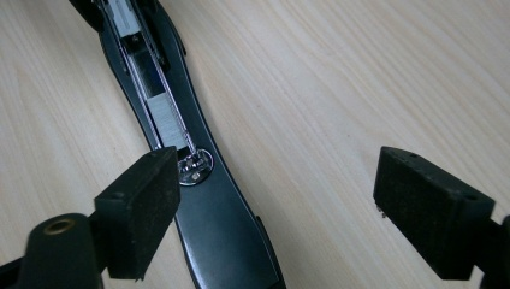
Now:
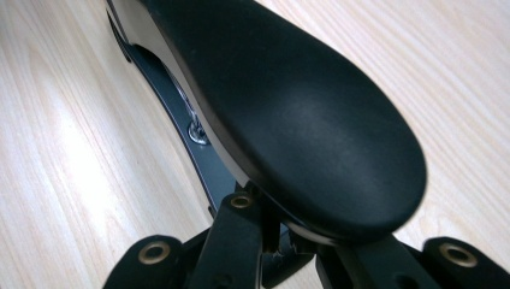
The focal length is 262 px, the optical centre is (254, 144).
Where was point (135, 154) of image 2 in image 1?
hidden
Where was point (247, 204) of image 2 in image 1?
on the gripper
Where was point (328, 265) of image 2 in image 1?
on the gripper
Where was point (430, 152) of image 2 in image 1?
hidden
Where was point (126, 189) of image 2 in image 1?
hidden
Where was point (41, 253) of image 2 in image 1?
out of view
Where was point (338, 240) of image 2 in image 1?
on the gripper
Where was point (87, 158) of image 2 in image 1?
hidden
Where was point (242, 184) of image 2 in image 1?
on the gripper
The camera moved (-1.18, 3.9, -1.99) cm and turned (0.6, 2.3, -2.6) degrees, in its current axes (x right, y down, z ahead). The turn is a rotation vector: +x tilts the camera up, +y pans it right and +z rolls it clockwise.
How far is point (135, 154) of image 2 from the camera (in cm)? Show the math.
Match in image 1: hidden, so can't triangulate
Estimated depth: about 18.2 cm
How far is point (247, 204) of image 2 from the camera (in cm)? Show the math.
Match in image 1: it moves with the camera, so can't triangulate
Estimated depth: about 7.7 cm
